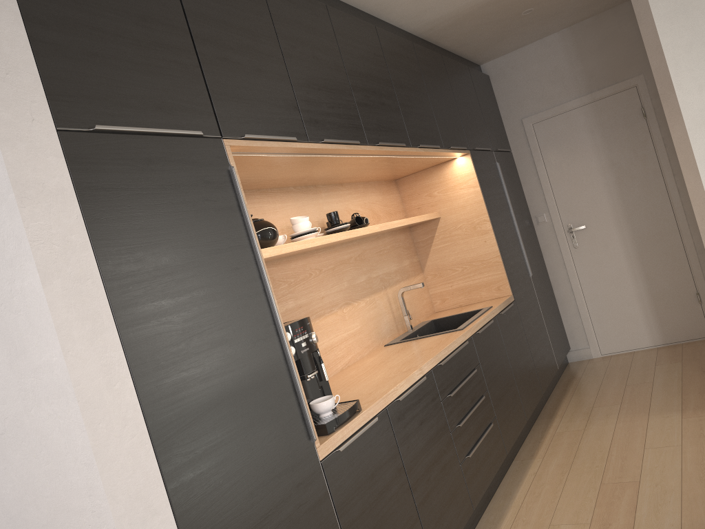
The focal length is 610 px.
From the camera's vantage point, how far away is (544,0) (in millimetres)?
4109

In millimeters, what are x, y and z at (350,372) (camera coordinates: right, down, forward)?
(-9, 556, 3150)

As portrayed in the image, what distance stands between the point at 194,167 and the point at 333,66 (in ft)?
3.93

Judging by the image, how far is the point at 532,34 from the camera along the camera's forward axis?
4.85 metres

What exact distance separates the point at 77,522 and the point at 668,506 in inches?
93.4

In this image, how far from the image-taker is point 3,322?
1401mm

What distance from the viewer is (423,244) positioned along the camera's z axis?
4.49m

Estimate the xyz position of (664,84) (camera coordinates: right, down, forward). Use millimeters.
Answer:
(1703, -982, 3330)

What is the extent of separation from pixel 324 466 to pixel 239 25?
1.57 m

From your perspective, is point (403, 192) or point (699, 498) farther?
point (403, 192)

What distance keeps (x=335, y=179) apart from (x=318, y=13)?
0.99m

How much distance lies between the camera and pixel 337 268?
3.51 metres

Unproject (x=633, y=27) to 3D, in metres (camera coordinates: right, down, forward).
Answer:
(2.17, -1.83, 4.72)

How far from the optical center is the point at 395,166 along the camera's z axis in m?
3.75

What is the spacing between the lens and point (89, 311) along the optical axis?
1394mm

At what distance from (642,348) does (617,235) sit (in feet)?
3.15

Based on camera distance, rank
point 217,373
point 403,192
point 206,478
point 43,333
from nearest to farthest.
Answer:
point 43,333
point 206,478
point 217,373
point 403,192

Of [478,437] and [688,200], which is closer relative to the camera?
[478,437]

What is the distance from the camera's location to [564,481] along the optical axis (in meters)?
3.13

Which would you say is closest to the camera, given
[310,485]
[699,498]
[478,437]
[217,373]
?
[217,373]

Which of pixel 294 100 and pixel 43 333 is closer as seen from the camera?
pixel 43 333

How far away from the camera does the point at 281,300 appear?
2.99 m

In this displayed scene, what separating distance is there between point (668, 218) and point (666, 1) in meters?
2.00
